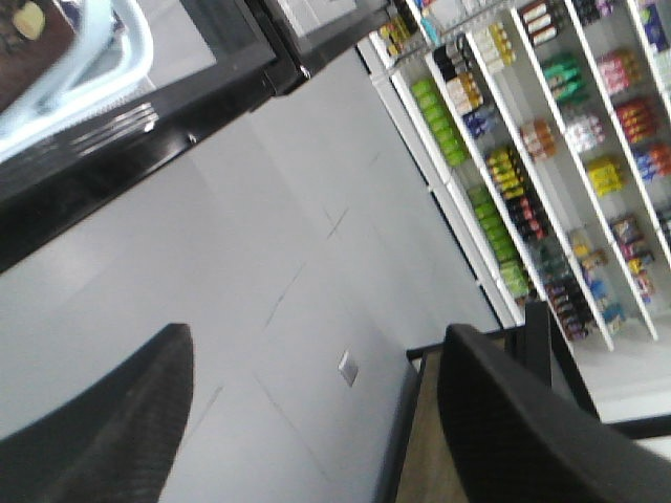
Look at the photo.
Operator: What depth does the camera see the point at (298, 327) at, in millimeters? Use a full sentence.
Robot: From the viewpoint of this photo, the point at (298, 327) is 2017 mm away.
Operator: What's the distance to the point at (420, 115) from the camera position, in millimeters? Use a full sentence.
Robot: The point at (420, 115) appears at a camera distance of 3801 mm.
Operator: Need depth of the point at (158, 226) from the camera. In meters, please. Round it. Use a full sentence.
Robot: The depth of the point at (158, 226) is 1.60 m.
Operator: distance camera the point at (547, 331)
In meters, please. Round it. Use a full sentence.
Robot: The point at (547, 331) sits 2.19 m from the camera.
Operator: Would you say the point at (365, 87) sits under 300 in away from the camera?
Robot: yep
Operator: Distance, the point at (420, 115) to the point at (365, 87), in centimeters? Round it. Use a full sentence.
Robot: Measured point to point, the point at (420, 115) and the point at (365, 87) are 53 cm apart.
